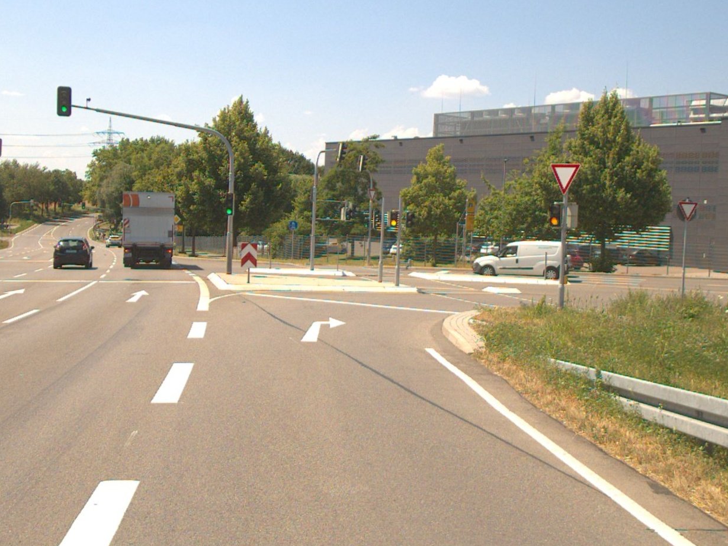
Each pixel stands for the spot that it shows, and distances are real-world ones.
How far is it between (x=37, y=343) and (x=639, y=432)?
908cm

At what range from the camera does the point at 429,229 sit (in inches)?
2424

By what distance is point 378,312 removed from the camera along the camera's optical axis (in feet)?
69.0

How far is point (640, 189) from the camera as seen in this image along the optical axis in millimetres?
54374

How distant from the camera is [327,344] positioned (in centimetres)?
1410

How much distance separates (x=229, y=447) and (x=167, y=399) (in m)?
2.23

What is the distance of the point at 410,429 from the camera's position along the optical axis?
789cm

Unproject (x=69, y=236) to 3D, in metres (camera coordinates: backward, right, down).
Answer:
(-43.46, -13.60, -1.59)

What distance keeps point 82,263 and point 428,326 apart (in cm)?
3040

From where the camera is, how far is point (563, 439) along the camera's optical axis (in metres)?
7.81

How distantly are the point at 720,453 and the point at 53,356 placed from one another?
27.7 feet

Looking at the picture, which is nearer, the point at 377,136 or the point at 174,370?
the point at 174,370

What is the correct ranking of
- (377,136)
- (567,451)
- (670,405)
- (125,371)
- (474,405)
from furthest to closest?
1. (377,136)
2. (125,371)
3. (474,405)
4. (670,405)
5. (567,451)

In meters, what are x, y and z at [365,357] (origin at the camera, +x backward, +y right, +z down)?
(-12.60, 0.01, 1.06)

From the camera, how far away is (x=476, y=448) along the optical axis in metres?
7.19

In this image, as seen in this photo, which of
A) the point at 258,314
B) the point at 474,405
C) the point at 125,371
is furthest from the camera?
the point at 258,314

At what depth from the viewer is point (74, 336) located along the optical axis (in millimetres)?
14763

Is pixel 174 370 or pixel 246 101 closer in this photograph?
pixel 174 370

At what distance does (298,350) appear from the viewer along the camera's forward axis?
44.4ft

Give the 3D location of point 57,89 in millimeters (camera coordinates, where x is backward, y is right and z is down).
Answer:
(-35012, -11431, -6524)

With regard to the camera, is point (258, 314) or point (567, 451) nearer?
point (567, 451)

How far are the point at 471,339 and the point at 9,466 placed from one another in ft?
29.5

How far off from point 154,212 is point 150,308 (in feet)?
84.9
